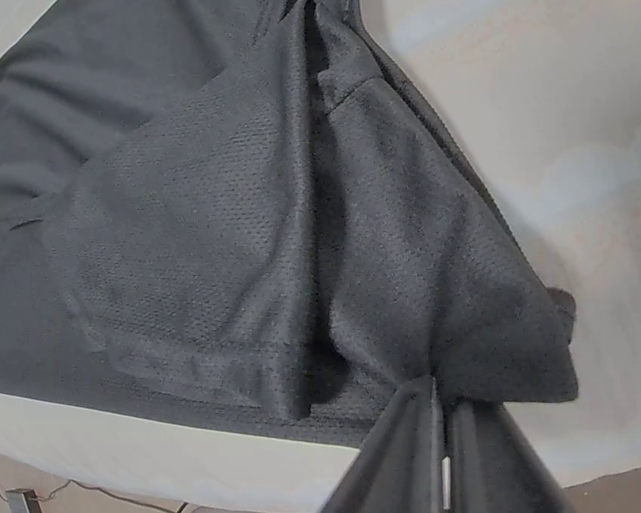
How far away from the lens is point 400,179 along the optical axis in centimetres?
10.9

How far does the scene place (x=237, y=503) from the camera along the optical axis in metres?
0.163

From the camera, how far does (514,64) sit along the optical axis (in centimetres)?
10.2

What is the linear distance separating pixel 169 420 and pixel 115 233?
0.253 ft

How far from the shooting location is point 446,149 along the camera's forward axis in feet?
0.357

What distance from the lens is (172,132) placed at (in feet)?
0.481

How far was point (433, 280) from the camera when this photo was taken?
103 millimetres

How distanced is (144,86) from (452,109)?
0.158 m

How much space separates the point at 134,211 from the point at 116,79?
0.101m

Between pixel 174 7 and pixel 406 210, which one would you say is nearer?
pixel 406 210

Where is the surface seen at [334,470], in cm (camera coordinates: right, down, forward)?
(0.2, 7.4, 13.3)

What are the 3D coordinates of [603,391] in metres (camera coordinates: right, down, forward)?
(0.076, 0.042, 0.091)

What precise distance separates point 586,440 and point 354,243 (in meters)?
0.091

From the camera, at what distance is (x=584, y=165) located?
3.56 inches

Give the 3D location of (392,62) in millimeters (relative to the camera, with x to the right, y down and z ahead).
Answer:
(22, -66, 122)

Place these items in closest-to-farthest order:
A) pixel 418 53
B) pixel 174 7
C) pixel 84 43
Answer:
pixel 418 53 → pixel 174 7 → pixel 84 43

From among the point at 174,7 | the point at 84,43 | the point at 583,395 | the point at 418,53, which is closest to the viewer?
the point at 583,395

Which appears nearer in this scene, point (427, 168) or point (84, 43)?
point (427, 168)

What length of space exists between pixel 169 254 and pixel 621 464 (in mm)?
165

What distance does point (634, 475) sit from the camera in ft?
0.316

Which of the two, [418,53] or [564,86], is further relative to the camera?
[418,53]

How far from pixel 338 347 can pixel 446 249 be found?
0.043 m

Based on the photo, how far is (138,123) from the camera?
18.5 centimetres
